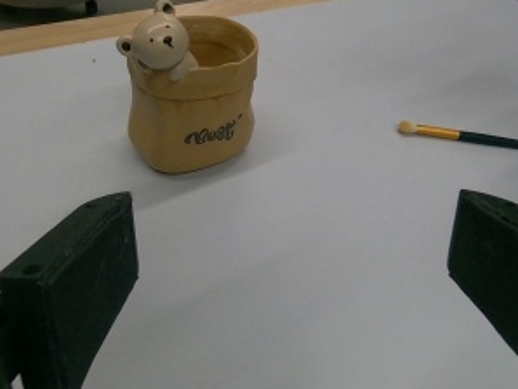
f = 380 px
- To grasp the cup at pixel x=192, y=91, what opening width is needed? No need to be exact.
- 3 inches
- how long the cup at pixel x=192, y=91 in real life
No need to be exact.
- 4 inches
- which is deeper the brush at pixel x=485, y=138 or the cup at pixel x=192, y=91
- the brush
